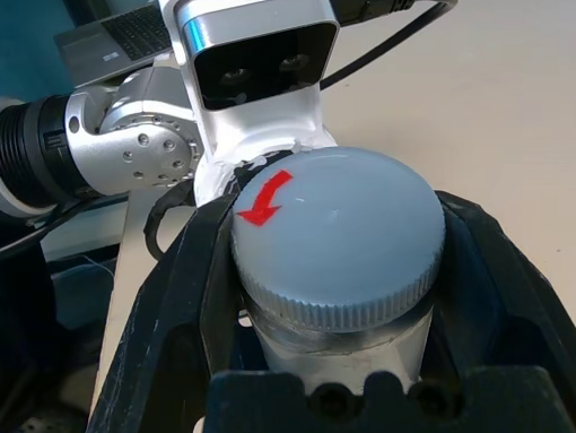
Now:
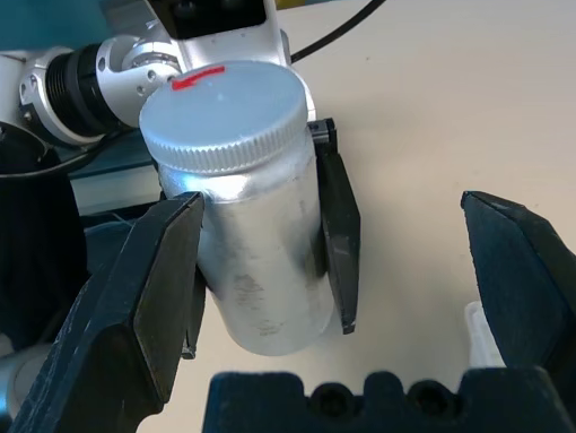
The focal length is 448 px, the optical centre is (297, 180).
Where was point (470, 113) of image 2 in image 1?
[479, 141]
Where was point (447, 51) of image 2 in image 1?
[441, 73]
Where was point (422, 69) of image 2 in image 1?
[418, 94]
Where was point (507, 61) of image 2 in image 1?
[507, 81]
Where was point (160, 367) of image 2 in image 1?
on the gripper
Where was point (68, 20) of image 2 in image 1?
[26, 55]
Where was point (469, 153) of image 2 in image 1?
[486, 187]
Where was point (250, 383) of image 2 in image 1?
on the gripper
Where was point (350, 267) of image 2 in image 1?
hidden
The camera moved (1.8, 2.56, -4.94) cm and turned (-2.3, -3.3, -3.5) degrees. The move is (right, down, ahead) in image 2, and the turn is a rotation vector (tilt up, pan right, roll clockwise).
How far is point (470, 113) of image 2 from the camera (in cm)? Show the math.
Same point in image 1: (479, 141)
Lens distortion: small
Without the rotation = (479, 141) rotated by (2.3, 3.3, 3.5) degrees = (513, 134)
Shift in x = 513 - 470 = 43 px
Pixels from centre = 513 - 297 = 216 px
Depth = (focal length · move right - pixels from centre · move ahead) / shift = (448 · 1.8 - 216 · (-4.94)) / 43 = (806.4 - (-1067.04)) / 43 = 1873.44 / 43 = 43.6 cm
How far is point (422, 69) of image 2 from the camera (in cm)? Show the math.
Same point in image 1: (418, 94)
Lens distortion: small
Without the rotation = (418, 94) rotated by (2.3, 3.3, 3.5) degrees = (453, 82)
Shift in x = 453 - 422 = 31 px
Pixels from centre = 453 - 297 = 156 px
Depth = (focal length · move right - pixels from centre · move ahead) / shift = (448 · 1.8 - 156 · (-4.94)) / 31 = (806.4 - (-770.64)) / 31 = 1577.04 / 31 = 50.9 cm
